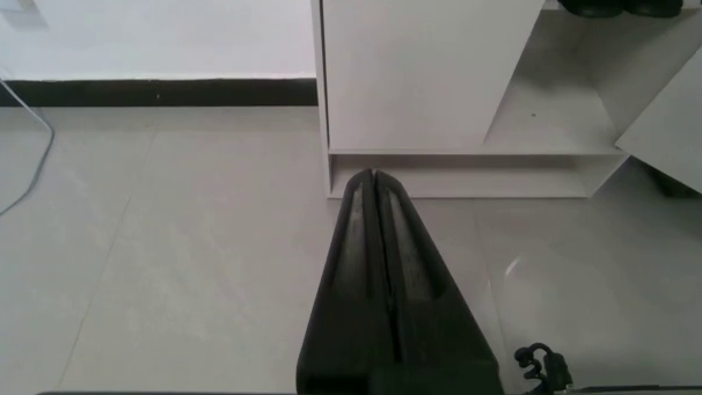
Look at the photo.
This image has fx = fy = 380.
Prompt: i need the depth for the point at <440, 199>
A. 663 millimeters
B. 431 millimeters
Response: A

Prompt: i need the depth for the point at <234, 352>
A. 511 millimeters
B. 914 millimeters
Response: A

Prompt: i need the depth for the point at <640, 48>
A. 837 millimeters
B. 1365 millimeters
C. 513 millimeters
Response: C

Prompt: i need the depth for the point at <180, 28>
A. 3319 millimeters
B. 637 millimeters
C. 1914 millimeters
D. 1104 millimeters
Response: B

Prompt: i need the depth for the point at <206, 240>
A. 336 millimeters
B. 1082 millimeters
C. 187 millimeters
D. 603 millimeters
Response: D

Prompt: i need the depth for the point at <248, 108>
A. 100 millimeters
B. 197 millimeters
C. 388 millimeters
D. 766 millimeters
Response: D

